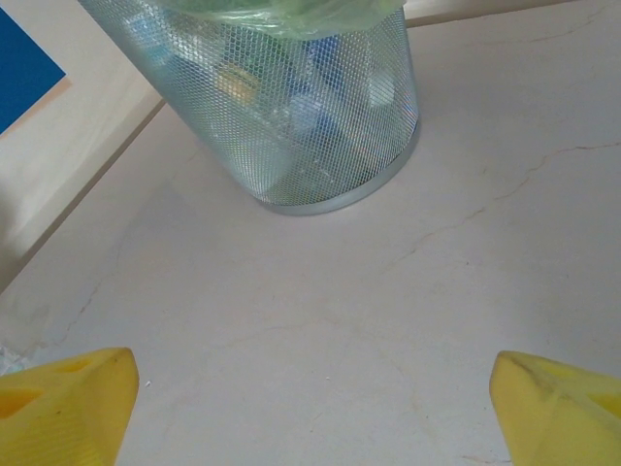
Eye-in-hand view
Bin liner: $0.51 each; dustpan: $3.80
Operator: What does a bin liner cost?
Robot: A bin liner costs $0.51.
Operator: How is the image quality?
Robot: The picture is a little soft and hazy, with muted, fairly even light.
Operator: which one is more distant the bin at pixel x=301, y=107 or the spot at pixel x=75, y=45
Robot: The spot at pixel x=75, y=45
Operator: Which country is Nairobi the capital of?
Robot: Nairobi is the capital of Kenya.
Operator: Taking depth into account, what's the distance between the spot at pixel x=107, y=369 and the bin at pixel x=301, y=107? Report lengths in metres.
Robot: 0.243 metres
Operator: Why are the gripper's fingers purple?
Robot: They aren't purple; the gripper's fingers are yellow.
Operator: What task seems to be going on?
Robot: The gripper seems to be approaching a waste bin, perhaps to drop something in or pick up litter.
